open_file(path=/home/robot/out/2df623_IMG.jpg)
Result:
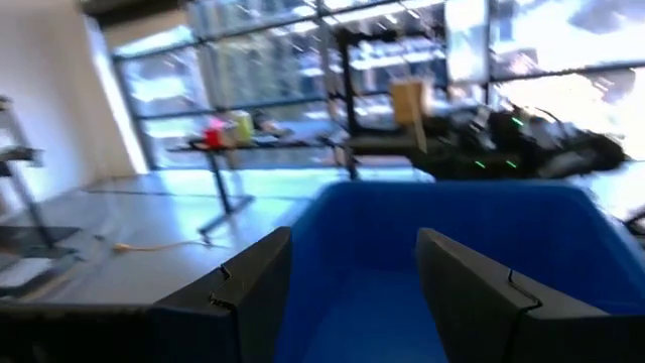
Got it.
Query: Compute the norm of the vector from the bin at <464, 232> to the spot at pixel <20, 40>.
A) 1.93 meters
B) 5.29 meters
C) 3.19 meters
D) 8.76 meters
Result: B) 5.29 meters
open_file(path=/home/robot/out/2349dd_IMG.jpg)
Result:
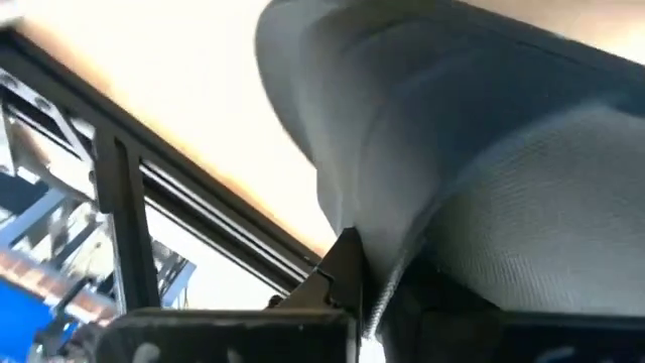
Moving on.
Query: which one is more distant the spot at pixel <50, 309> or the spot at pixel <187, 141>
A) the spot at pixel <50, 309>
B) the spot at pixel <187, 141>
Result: A) the spot at pixel <50, 309>
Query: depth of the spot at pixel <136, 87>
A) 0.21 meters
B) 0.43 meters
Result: A) 0.21 meters
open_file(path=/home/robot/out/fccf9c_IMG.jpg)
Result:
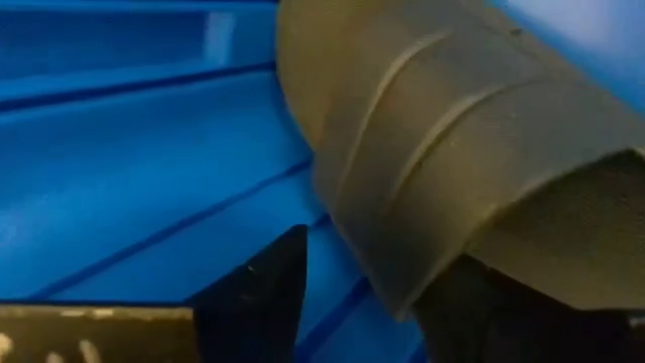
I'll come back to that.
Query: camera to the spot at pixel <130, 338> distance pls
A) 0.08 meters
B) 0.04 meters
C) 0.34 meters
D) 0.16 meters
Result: B) 0.04 meters
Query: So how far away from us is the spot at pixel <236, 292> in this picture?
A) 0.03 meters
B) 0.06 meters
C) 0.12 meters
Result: B) 0.06 meters
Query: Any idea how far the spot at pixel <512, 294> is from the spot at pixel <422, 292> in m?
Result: 0.03 meters
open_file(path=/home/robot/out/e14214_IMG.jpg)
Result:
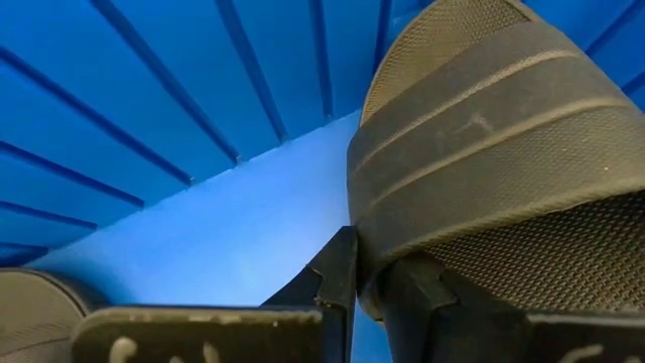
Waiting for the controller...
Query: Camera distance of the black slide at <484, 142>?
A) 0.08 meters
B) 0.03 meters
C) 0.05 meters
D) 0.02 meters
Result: A) 0.08 meters
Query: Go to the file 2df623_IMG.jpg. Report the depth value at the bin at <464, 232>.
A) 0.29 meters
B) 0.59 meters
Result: B) 0.59 meters
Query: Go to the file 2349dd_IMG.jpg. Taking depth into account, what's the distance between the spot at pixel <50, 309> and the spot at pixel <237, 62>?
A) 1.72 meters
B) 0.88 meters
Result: A) 1.72 meters
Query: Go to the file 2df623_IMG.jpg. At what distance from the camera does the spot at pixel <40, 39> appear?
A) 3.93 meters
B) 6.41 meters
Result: A) 3.93 meters
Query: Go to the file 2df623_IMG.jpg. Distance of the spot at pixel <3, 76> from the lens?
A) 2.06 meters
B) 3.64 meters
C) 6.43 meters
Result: B) 3.64 meters
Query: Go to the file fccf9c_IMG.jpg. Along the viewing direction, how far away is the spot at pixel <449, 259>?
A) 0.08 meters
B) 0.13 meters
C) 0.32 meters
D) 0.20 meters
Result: A) 0.08 meters
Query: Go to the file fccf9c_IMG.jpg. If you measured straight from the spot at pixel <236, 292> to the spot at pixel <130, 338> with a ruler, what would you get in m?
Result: 0.03 meters
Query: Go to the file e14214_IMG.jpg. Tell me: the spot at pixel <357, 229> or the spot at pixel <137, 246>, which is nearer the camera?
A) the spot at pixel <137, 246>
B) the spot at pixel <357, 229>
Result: B) the spot at pixel <357, 229>
